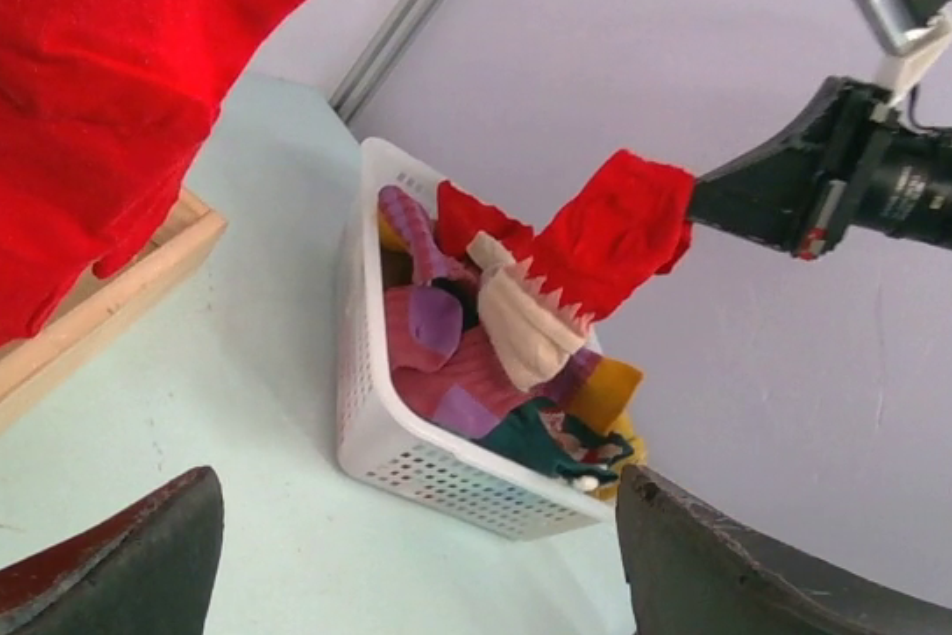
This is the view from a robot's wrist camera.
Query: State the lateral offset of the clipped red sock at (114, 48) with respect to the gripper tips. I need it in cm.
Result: left 6.5
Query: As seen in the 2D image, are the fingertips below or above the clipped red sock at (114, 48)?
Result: below
